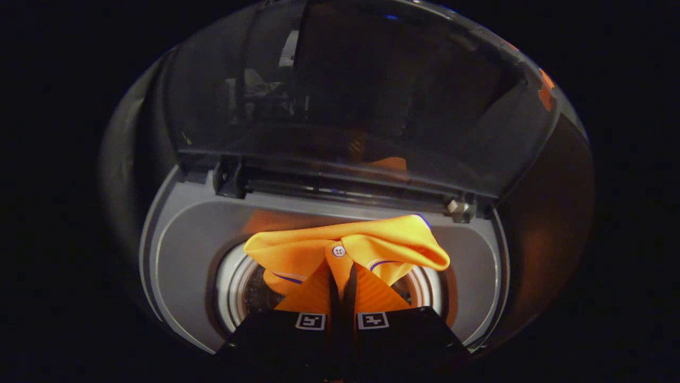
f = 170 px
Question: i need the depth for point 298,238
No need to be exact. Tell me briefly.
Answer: Point 298,238 appears at a camera distance of 14 cm.

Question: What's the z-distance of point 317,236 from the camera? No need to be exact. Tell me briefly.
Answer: Relative to the camera, point 317,236 sits at a depth of 14 cm.

